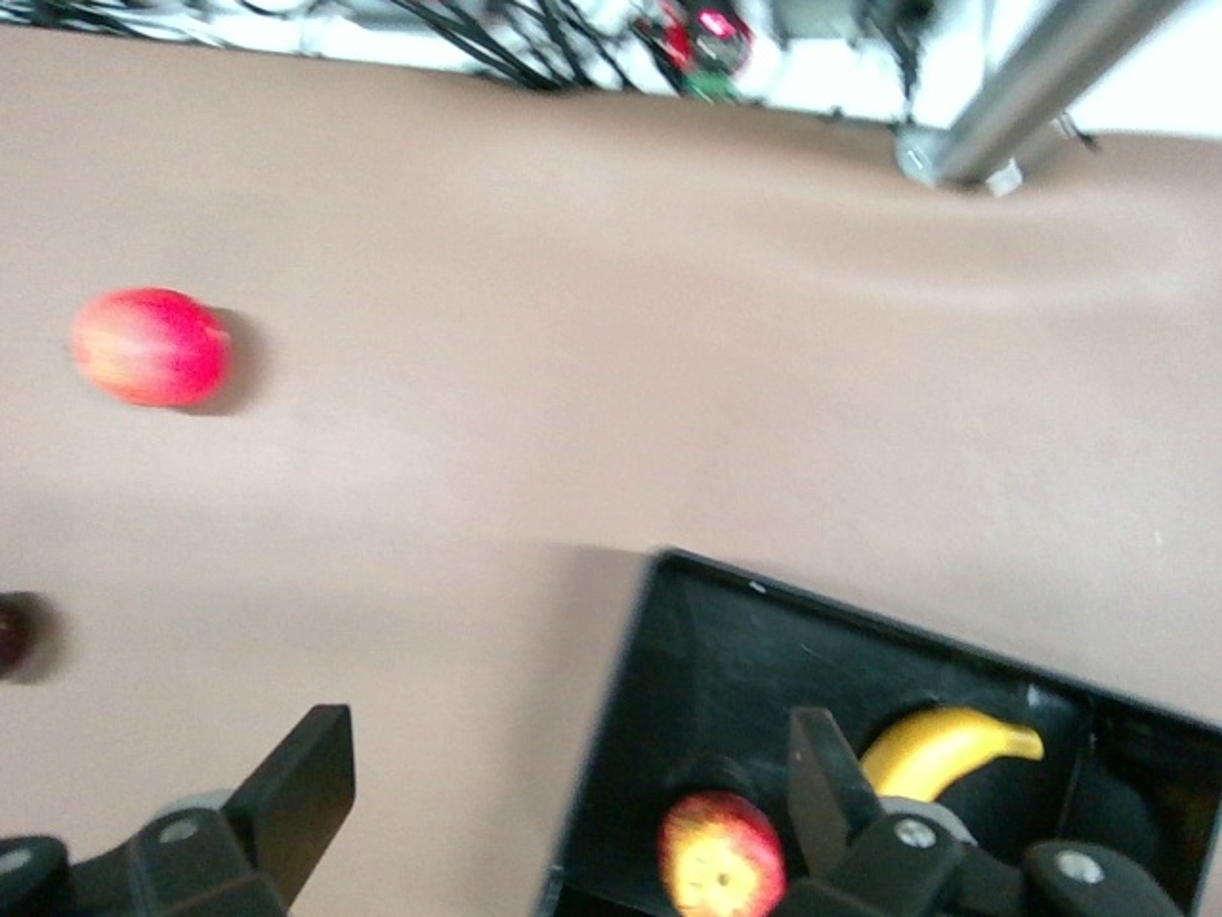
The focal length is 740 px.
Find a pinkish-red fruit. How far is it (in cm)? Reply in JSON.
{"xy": [151, 344], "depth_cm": 43.4}
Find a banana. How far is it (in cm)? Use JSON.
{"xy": [949, 751], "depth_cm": 43.5}
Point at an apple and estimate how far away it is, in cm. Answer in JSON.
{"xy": [724, 856], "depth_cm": 41.1}
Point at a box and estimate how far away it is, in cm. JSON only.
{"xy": [764, 652], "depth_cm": 47.9}
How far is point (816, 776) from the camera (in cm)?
12.8
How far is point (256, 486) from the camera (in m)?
0.492
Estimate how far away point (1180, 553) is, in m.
0.477
